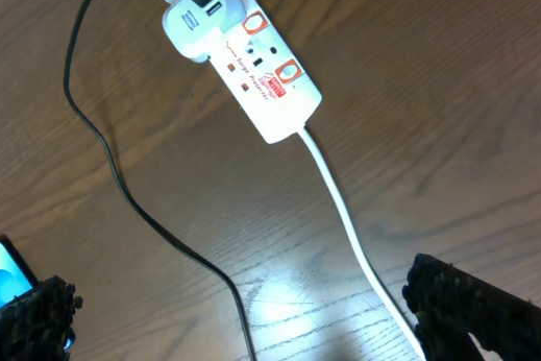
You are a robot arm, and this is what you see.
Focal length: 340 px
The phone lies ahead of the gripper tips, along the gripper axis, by two hundred forty-nine millimetres.
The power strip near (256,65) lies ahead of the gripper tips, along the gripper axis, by two hundred fifty millimetres.
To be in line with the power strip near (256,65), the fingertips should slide twenty-seven millimetres right.
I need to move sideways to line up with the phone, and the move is two hundred seventy-seven millimetres left.
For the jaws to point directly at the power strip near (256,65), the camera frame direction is up.
